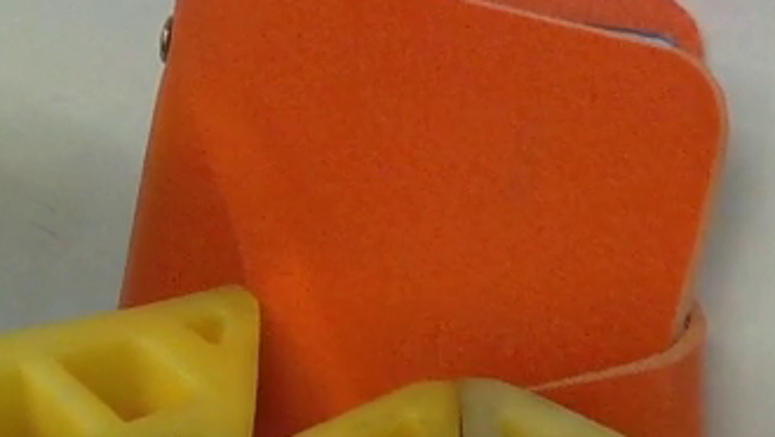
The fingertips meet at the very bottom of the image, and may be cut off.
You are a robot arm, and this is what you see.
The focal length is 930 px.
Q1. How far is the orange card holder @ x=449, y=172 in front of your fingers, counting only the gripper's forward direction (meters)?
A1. I'd say 0.021 metres.

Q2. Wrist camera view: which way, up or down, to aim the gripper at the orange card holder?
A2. Move up in the image.

